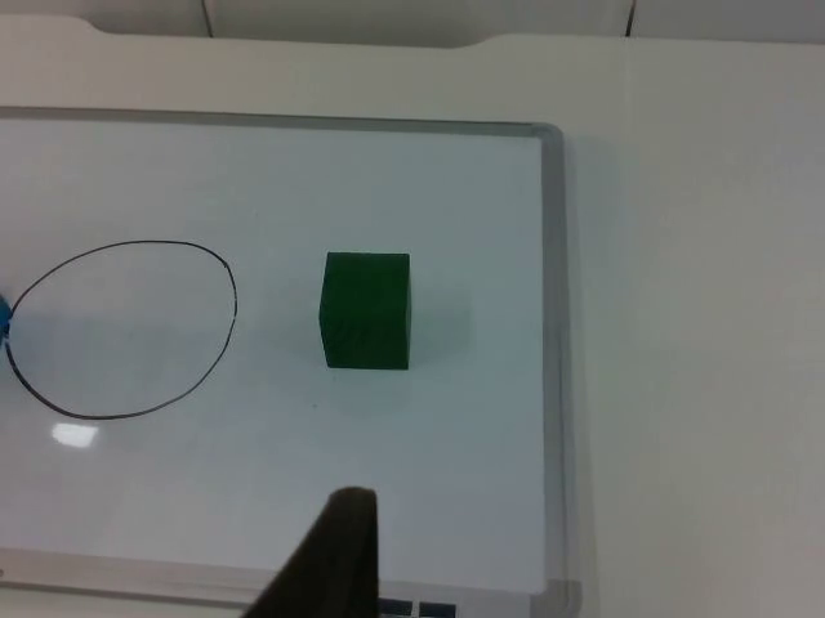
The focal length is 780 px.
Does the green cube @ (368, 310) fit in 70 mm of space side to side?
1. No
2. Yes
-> 2
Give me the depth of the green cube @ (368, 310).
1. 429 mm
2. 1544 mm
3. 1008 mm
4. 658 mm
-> 1
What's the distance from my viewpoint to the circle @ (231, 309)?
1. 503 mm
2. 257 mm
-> 1
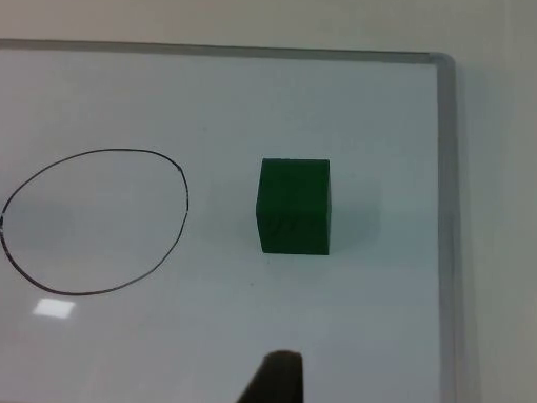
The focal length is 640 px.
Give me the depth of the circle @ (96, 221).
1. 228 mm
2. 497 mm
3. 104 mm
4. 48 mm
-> 2
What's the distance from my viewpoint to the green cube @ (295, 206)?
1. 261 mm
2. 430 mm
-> 2
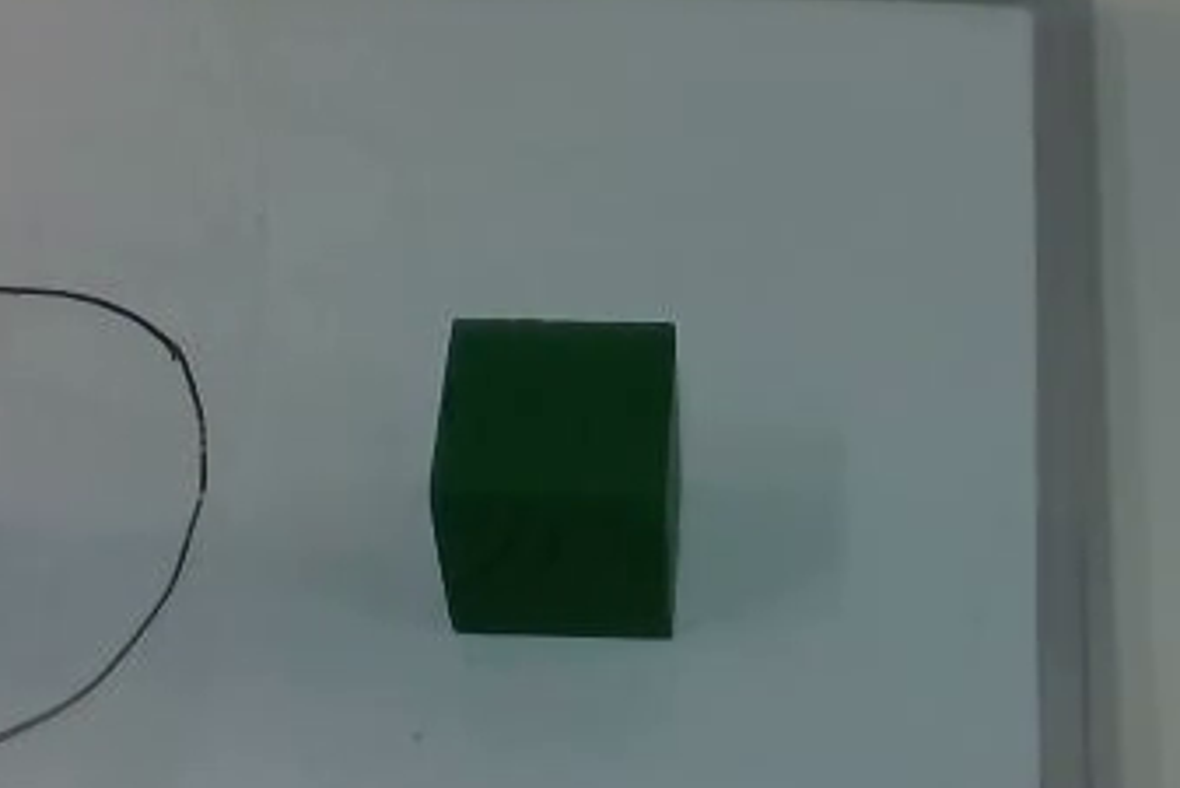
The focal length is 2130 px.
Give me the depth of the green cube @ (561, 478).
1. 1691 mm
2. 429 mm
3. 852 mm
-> 2
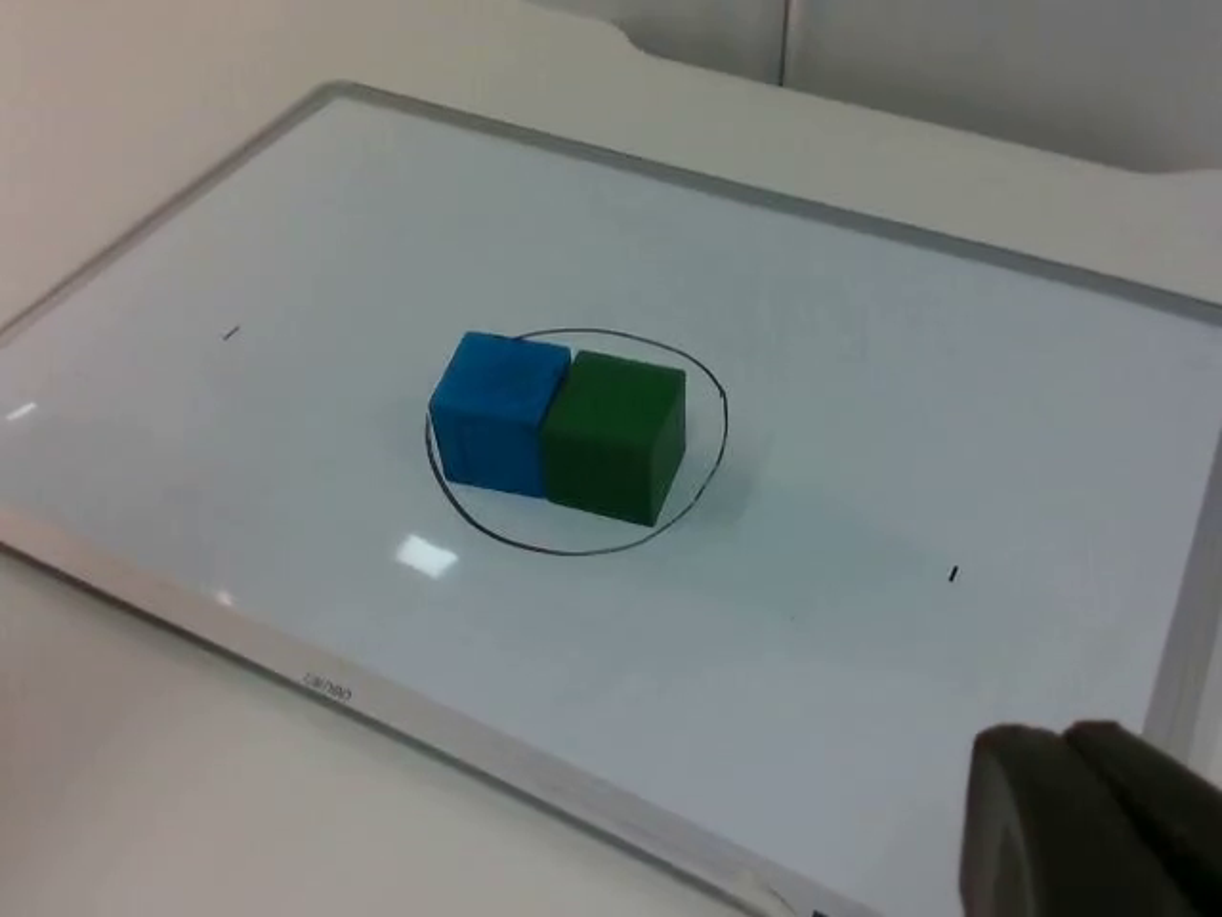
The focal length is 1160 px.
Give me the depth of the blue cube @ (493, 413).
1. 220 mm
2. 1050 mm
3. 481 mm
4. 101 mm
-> 3
